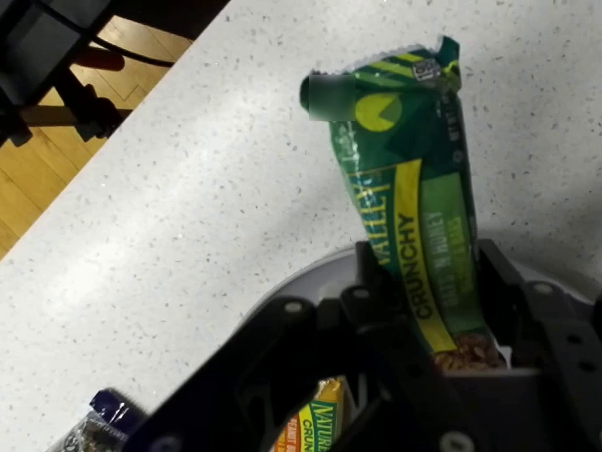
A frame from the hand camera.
- Report the depth value at the bar at (401, 151). I need it in mm.
- around 129mm
- What's the depth of the point at (113, 423) in this frame, in mm?
- around 319mm
- camera to the point at (397, 244) distance pls
I need it in mm.
- around 139mm
- Range to the point at (58, 412), in mm?
- around 340mm
- Is the point at (192, 322) nearer to the point the photo was taken from than the point at (440, 28)?
- no
